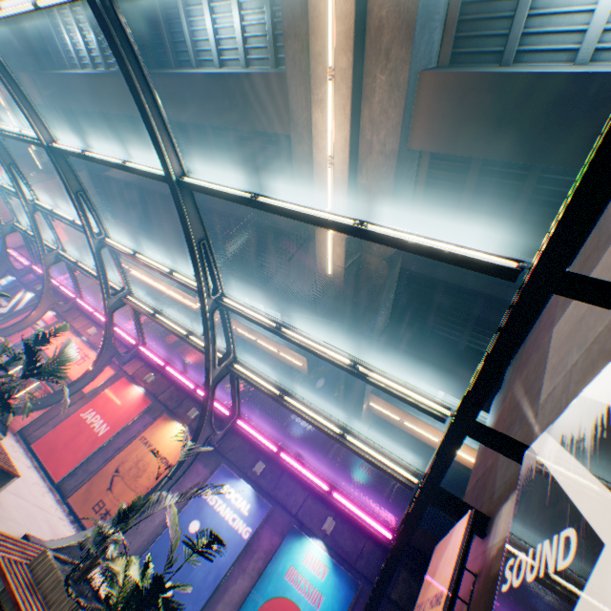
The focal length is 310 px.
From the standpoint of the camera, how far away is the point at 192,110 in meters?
15.3

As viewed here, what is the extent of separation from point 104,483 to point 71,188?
1132 centimetres

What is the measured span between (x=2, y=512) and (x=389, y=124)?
14842mm

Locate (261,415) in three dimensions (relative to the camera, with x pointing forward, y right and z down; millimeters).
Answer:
(13922, -2023, 5025)

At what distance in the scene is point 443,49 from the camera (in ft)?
30.7

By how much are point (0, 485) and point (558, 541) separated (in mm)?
11634

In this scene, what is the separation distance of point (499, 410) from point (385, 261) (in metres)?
7.33

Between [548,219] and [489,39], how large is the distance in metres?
5.91

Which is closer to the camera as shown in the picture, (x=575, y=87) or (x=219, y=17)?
(x=575, y=87)

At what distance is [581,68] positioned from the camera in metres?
7.68

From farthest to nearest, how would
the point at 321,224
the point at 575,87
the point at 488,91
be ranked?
the point at 488,91
the point at 575,87
the point at 321,224

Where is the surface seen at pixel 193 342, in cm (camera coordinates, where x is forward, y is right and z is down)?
(1209, -444, 145)

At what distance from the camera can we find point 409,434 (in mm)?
23047

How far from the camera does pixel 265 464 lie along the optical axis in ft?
40.2

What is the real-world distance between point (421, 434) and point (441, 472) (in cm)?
1446

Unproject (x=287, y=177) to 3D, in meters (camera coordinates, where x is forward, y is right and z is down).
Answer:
(15.88, -0.92, -6.68)

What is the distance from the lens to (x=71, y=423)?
1393cm

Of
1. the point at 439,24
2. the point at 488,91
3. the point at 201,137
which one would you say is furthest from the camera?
the point at 201,137

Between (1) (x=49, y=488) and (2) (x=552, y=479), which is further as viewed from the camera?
(1) (x=49, y=488)

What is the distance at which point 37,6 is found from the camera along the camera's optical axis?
5.90 meters

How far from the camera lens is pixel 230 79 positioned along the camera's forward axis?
42.6ft

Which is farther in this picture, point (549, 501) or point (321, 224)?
point (321, 224)

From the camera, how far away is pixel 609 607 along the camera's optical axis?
150 centimetres
